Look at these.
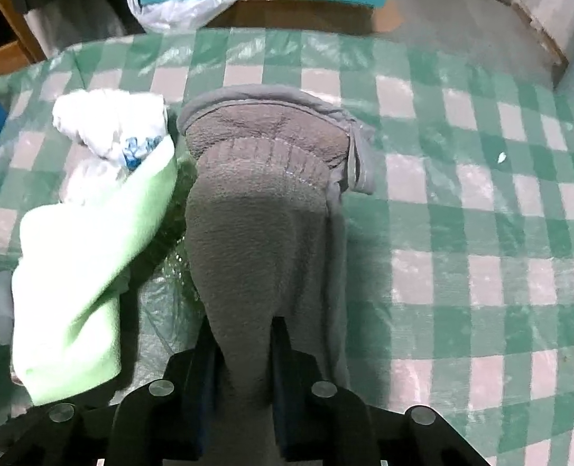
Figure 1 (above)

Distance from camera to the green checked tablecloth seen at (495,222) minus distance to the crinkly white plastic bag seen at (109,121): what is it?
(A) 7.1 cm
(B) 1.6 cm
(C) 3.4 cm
C
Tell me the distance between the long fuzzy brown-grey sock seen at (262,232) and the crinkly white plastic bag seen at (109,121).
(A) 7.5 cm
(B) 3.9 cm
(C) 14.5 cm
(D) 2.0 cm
C
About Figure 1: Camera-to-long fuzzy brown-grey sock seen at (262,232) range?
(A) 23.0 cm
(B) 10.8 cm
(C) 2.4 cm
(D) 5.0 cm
B
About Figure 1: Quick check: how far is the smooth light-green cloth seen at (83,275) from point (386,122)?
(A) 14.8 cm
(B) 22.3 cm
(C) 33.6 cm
B
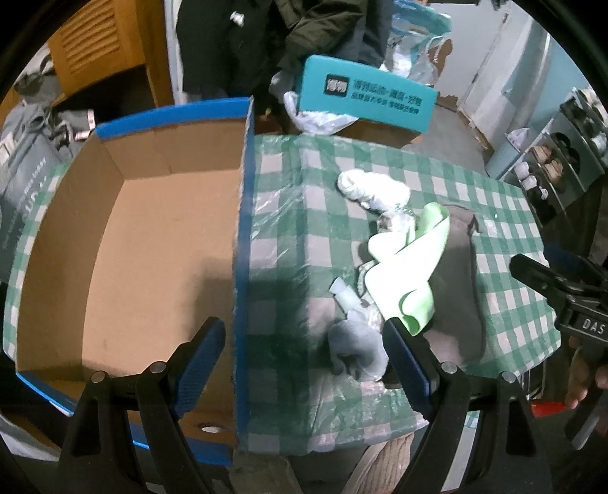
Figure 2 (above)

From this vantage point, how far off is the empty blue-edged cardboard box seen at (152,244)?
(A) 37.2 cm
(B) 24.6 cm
B
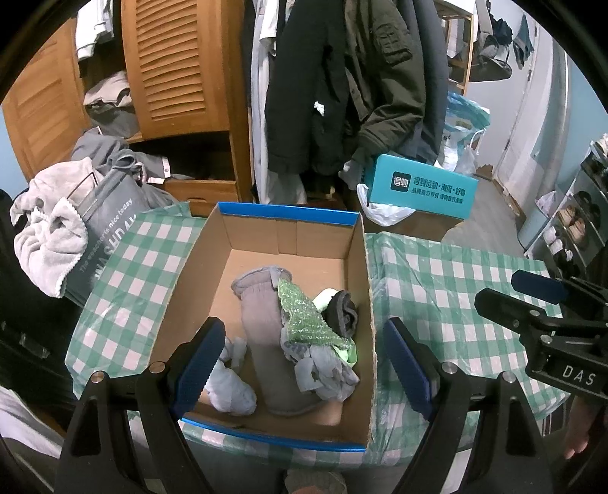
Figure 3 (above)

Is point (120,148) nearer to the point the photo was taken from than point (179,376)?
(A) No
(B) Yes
A
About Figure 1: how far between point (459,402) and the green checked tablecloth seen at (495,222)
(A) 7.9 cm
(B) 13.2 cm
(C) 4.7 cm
B
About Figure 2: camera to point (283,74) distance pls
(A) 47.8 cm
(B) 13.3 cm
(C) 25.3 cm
A
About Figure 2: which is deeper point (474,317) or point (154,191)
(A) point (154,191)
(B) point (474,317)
A
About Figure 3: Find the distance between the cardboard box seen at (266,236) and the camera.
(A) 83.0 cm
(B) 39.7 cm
B
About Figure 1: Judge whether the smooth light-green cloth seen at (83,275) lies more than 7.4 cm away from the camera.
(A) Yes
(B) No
A
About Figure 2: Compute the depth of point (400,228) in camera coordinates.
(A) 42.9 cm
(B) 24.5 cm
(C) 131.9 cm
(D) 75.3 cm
B
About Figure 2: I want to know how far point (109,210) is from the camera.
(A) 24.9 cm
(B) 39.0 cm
A
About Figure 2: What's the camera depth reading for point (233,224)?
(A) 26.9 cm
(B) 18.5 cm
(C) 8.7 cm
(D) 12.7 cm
A
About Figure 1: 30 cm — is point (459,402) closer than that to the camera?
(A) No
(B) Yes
B
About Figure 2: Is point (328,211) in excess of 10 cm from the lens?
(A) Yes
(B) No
A
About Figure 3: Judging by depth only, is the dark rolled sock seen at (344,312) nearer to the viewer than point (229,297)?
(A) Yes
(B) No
A
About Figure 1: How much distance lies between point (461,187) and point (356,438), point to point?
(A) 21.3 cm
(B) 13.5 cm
A
